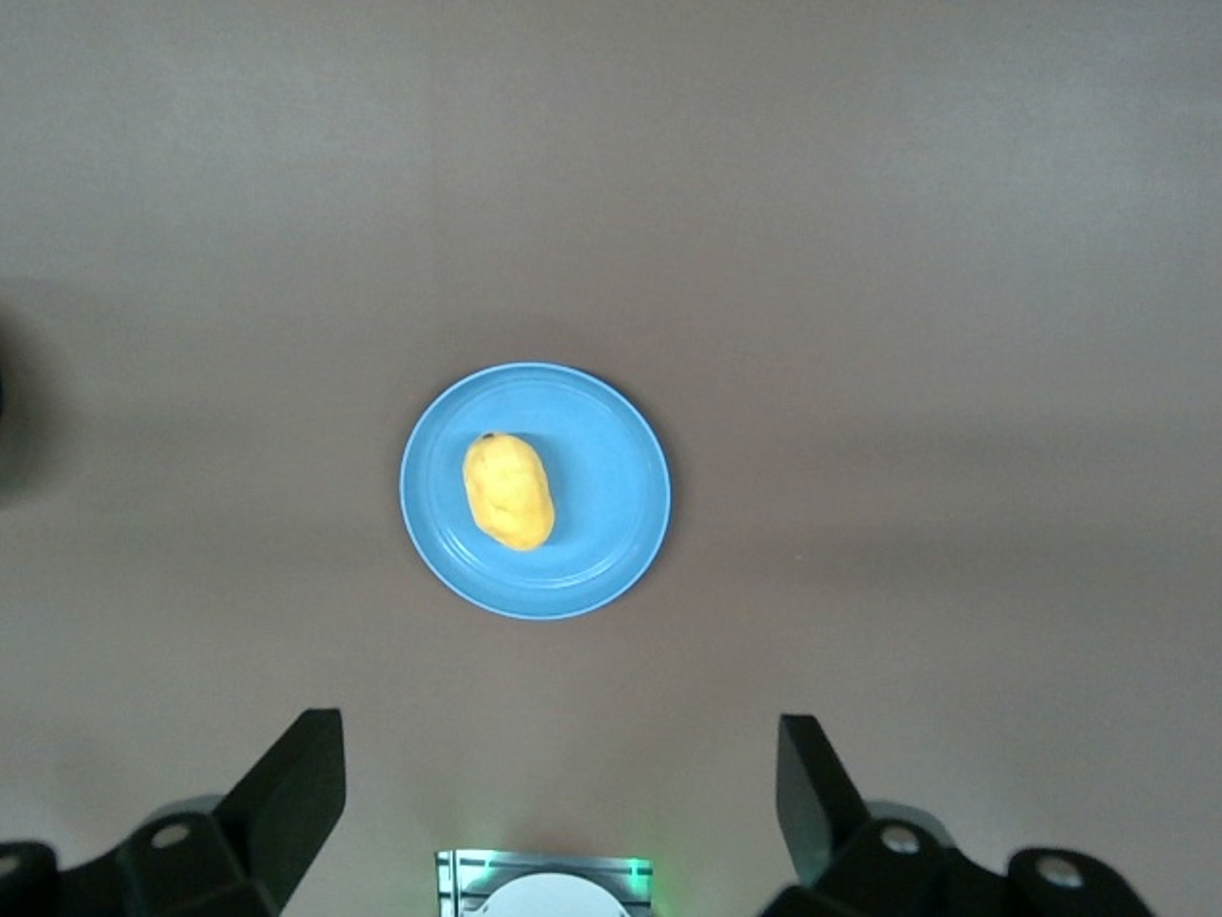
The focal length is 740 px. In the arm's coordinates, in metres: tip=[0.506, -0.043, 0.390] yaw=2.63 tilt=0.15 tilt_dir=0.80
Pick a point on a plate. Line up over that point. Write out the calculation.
Plate: pixel (600, 449)
Spot straight below the gripper: (615, 408)
Gap right in the picture ≈ -0.011 m
Gap up in the picture ≈ -0.033 m
Picture right, in the arm's axes = (cos(yaw), sin(yaw)) = (cos(2.63), sin(2.63)) = (-0.872, 0.490)
Picture up, in the arm's axes = (-sin(yaw), cos(yaw)) = (-0.490, -0.872)
Move = gap right × picture right + gap up × picture up = -0.011 × (-0.872, 0.490) + (-0.033) × (-0.490, -0.872) = (0.026, 0.023) m
Goal = tip + move = (0.506, -0.043) + (0.026, 0.023) = (0.532, -0.020) m
Distance to move = √(0.026² + 0.023²) = 0.035 m
Lined up to begin with (within 0.02 m)? 0.035 ≥ 0.02, so no
